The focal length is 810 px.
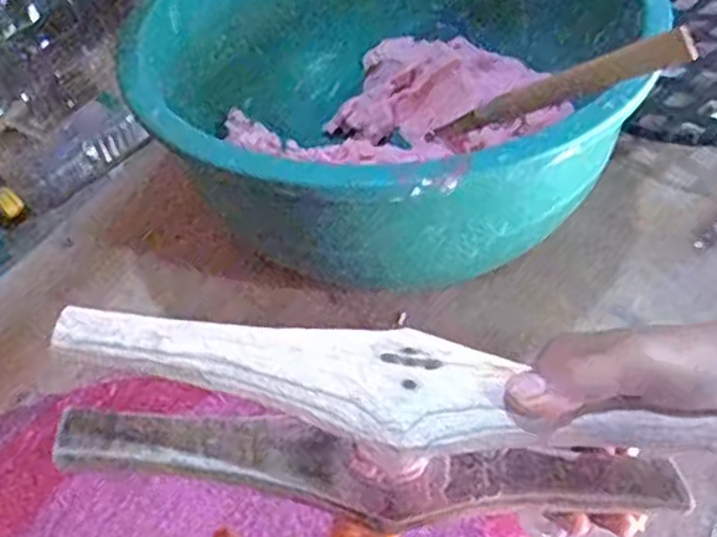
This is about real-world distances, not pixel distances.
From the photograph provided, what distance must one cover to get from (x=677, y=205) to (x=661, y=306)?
0.128m

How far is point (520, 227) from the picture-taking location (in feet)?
2.036

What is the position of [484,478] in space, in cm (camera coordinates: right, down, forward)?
(5.8, 9.6, 37.7)

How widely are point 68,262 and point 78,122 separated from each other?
10.70 inches

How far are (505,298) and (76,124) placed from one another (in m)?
0.574

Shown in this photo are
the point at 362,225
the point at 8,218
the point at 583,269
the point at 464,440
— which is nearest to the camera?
the point at 464,440

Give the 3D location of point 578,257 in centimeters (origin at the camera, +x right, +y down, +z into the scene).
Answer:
(19.8, -1.1, 72.7)

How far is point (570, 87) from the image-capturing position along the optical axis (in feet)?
1.998

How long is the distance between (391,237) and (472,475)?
24.0cm

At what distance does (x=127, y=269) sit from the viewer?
29.89 inches

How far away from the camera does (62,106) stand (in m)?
0.975

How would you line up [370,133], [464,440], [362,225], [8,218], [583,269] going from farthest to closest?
[8,218], [370,133], [583,269], [362,225], [464,440]

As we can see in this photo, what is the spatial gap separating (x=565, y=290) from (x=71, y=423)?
1.518 feet

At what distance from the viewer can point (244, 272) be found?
74.3cm

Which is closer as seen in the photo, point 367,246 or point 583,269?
point 367,246

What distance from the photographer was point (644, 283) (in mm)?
703

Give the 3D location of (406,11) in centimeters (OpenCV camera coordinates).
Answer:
(5.3, -28.4, 88.2)

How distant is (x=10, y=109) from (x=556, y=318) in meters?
0.659

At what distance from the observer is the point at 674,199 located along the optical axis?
0.765 meters

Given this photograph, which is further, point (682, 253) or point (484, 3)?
point (484, 3)

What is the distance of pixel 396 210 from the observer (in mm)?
548

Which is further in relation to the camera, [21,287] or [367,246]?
[21,287]

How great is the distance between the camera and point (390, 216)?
0.554 metres
